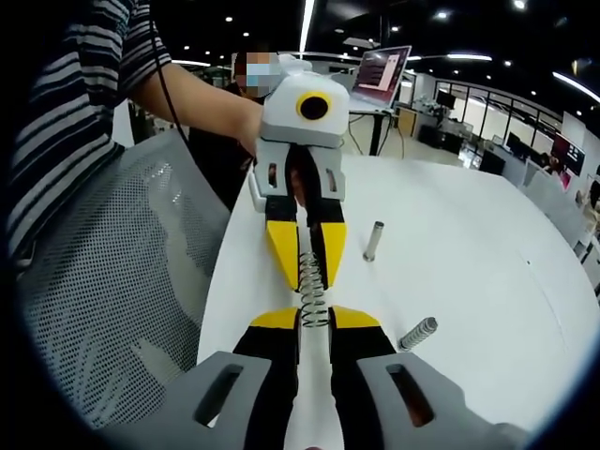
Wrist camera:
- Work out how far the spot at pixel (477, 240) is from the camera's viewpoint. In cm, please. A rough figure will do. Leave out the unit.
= 28
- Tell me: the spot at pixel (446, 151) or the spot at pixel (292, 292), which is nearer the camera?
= spot at pixel (292, 292)
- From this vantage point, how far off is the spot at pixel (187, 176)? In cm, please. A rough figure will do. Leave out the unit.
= 24
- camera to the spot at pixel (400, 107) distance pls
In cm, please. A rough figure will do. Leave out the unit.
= 415
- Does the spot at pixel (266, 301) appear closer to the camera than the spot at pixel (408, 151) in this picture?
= Yes
